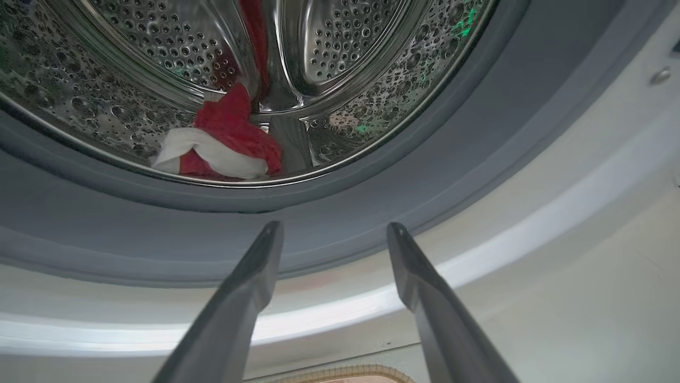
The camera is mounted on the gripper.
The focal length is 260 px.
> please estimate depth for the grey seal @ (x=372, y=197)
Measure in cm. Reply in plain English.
The grey seal @ (x=372, y=197) lies at roughly 15.9 cm from the camera.
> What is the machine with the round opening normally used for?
Doing laundry
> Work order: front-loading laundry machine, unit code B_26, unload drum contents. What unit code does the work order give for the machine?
The work order gives the unit code as B_26.
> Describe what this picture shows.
A two-fingered gripper is in front of an open front-loading machine, with red and white cloth lying in its perforated metal drum.
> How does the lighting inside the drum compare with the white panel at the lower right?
Dimmer inside the drum
